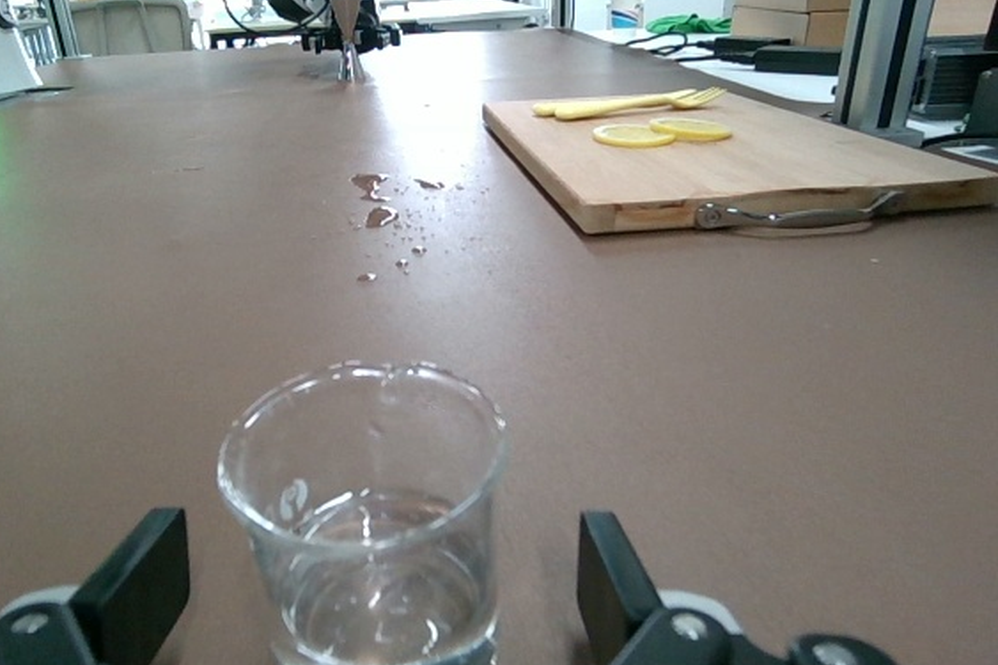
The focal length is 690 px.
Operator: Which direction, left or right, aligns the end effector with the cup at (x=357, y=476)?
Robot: left
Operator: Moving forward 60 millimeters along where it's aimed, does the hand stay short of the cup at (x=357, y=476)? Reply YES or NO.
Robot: NO
